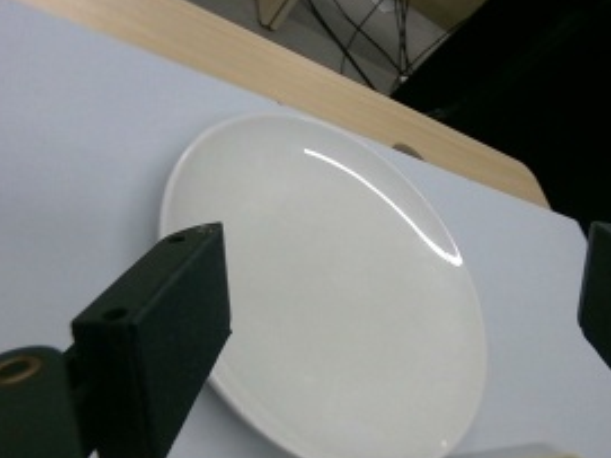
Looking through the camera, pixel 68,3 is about 11.8 inches away.
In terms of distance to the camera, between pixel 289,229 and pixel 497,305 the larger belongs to pixel 497,305.
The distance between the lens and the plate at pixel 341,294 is 10.4 inches.
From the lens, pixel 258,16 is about 58.8 inches away.
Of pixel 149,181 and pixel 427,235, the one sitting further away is pixel 427,235.
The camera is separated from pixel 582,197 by 40.8 inches.
